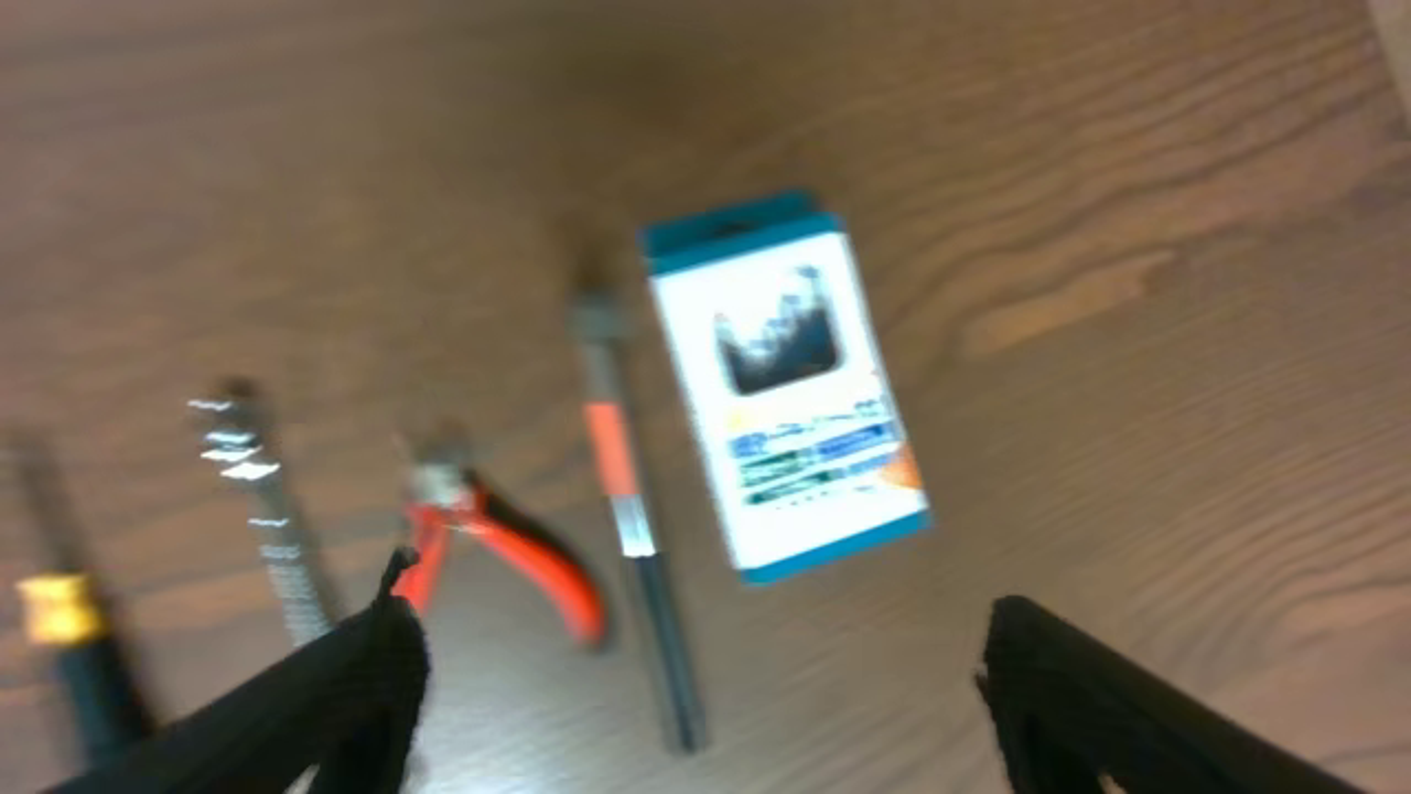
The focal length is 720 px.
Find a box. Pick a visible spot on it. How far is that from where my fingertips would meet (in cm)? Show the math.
Where the fingertips would meet: pixel (697, 656), depth ≈ 9.5 cm
Box: pixel (757, 287), depth ≈ 27.8 cm
Ahead = object depth - fingertip depth = 27.8 - 9.5 = 18.3 cm
Right of the fingertips ≈ 2.3 cm
Down from the fingertips ≈ -7.6 cm
Straight-line distance = √(ahead² + right² + down²) = √(18.3² + 2.3² + (-7.6)²) = 19.9 cm
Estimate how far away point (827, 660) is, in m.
0.296
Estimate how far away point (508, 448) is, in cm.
28.2
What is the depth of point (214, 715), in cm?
6.8
